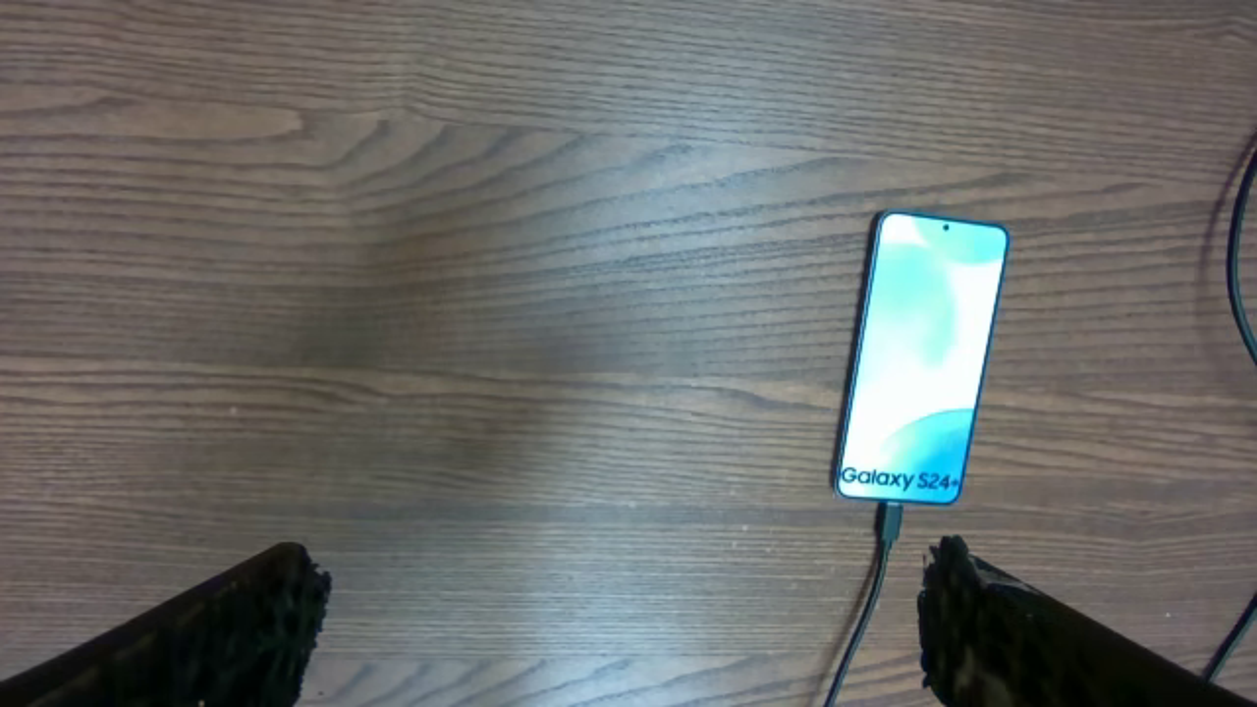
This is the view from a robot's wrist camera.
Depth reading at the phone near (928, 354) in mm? 345 mm.
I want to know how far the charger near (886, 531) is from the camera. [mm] 361 mm.
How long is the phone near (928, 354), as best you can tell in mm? 154 mm.
